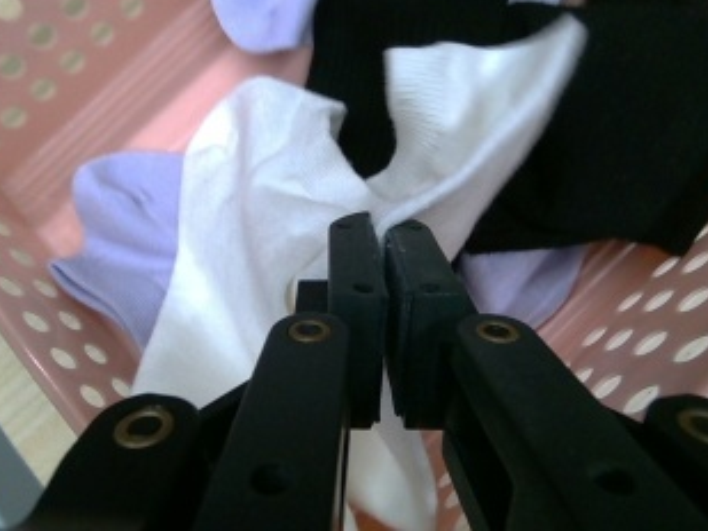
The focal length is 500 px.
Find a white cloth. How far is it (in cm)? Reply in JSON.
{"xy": [271, 184], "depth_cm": 15.7}
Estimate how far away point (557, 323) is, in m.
0.169
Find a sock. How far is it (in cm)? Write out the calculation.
Position in the image: (113, 275)
Edge pixels: (100, 309), (142, 152)
Size in pixels = sqrt((142 - 100)**2 + (309 - 152)**2) = 163 px
Real size ~ 6.1 cm
Depth = focal length * real size / size in pixels = 500 * 6.1 / 163 = 18.7 cm
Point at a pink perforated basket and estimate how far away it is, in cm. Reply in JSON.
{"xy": [21, 78], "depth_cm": 17.3}
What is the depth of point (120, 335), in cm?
18.0
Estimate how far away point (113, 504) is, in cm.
5.0
